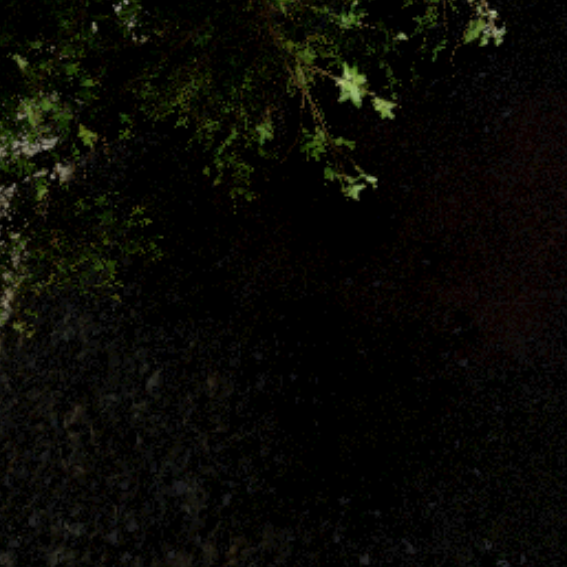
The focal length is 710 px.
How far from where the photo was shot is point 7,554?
8737 mm

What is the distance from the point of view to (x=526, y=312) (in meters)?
7.92

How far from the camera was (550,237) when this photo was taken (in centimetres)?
831

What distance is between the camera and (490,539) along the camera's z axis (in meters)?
6.75

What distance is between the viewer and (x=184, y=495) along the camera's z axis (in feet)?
27.0
